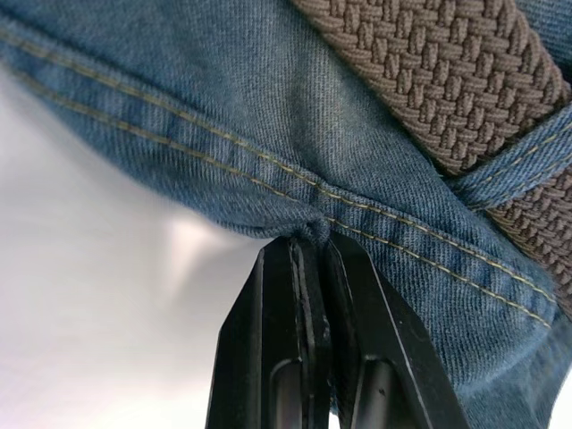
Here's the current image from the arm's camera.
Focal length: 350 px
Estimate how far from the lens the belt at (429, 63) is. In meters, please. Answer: 0.08 m or so.
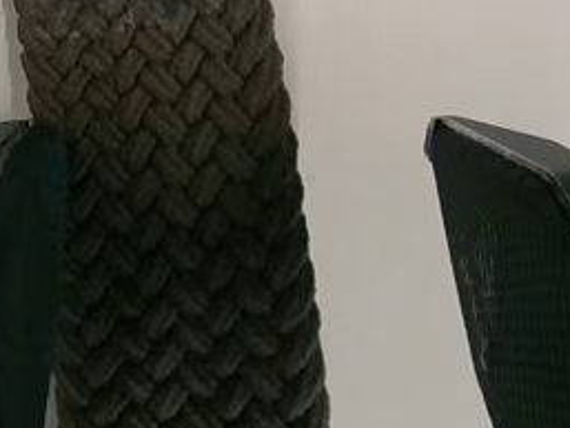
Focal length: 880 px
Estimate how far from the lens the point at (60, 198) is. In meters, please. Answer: 0.09 m or so.
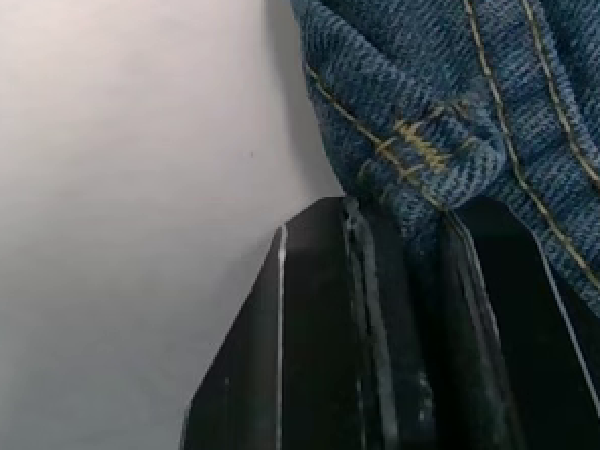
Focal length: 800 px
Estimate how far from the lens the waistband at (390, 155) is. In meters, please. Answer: 0.09 m or so.
